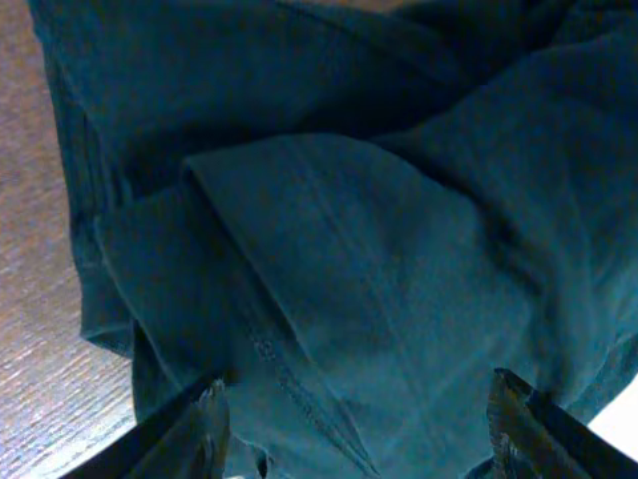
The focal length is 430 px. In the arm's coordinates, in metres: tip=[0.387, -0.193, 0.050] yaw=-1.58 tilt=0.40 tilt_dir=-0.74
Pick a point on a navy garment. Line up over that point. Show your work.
Navy garment: pixel (429, 193)
Spot straight below the gripper: (342, 365)
Error right in the image ≈ 0.030 m
Error up in the image ≈ 0.042 m
Image right, in the arm's axes = (cos(yaw), sin(yaw)) = (cos(-1.58), sin(-1.58)) = (-0.009, -1.000)
Image up, in the arm's axes = (-sin(yaw), cos(yaw)) = (1.000, -0.009)
Move = error right · image right + error up · image up = 0.030 · (-0.009, -1.000) + 0.042 · (1.000, -0.009) = (0.042, -0.030) m
New position = tip + move = (0.387, -0.193) + (0.042, -0.030) = (0.429, -0.223) m
Distance to move = √(0.042² + (-0.030)²) = 0.052 m
Lined up before moving (within 0.02 m)? 0.052 ≥ 0.02, so no
